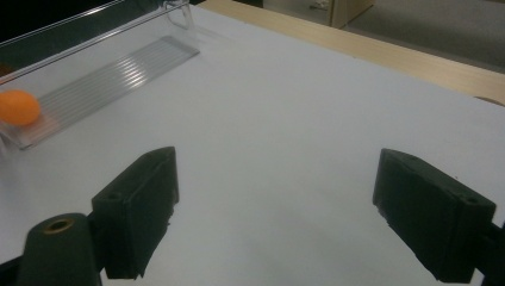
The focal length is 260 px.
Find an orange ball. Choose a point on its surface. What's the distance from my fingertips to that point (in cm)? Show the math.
Where the fingertips would meet: pixel (272, 158), depth ~ 11.2 cm
Orange ball: pixel (19, 107), depth ~ 28.7 cm
Forward = object depth - fingertip depth = 28.7 - 11.2 = 17.5 cm
Right of the fingertips ~ -26.9 cm
Down from the fingertips ~ -4.6 cm
Straight-line distance = sqrt(forward**2 + right**2 + down**2) = sqrt(17.5**2 + (-26.9)**2 + (-4.6)**2) = 32.4 cm
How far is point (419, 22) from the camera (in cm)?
175.2
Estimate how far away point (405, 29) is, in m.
1.710
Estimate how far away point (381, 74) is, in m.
0.315
